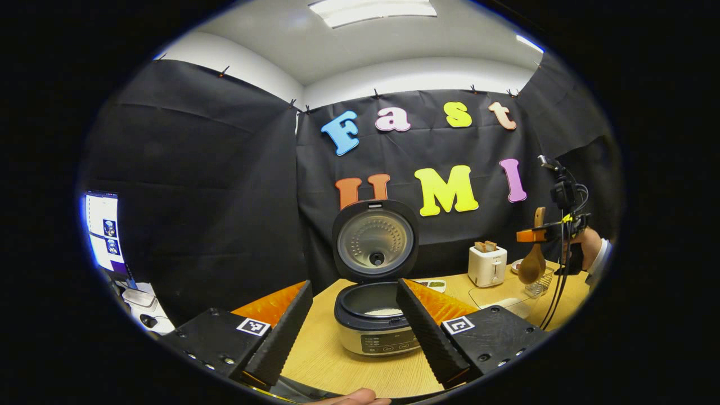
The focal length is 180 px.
| the white toaster @ 487,265 depth from viewpoint | 50.5 centimeters |
| the white toaster @ 487,265 to the rice cooker @ 374,328 straight line | 52.6 centimeters |
| the rice cooker @ 374,328 depth | 23.4 centimeters |
| lens-to-point 295,112 distance | 115.7 centimeters |
| point 282,206 vs point 393,210 closest | Point 393,210 |
| camera-to-point 343,279 distance | 91.3 centimeters |
| measured depth of point 319,94 | 157.5 centimeters |
